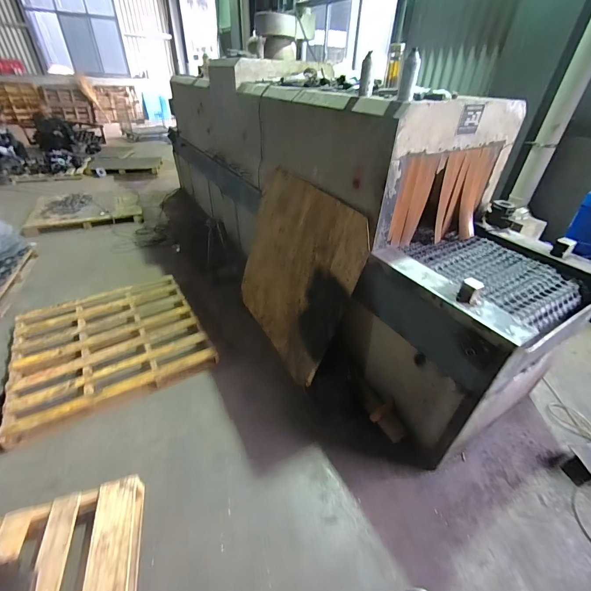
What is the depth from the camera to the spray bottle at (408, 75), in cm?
114.4
